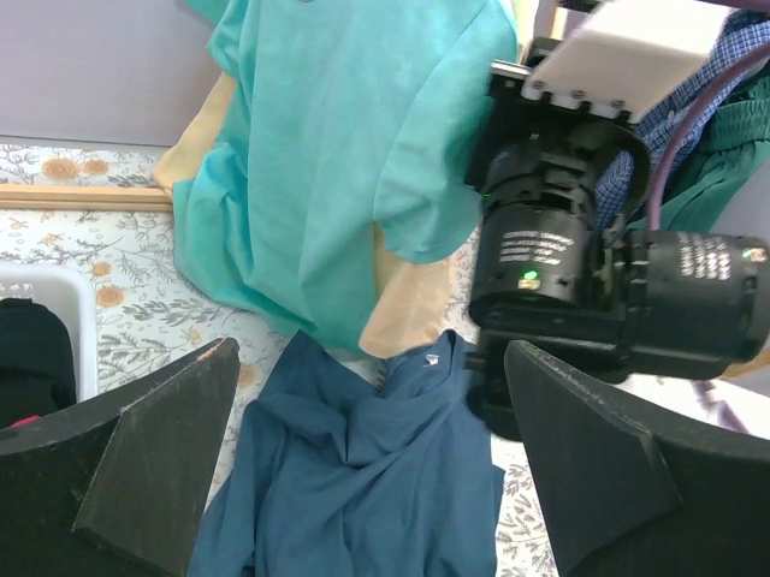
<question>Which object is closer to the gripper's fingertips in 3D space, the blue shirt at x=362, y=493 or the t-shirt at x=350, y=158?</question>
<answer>The t-shirt.</answer>
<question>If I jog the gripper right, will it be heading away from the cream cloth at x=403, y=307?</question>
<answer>No.</answer>
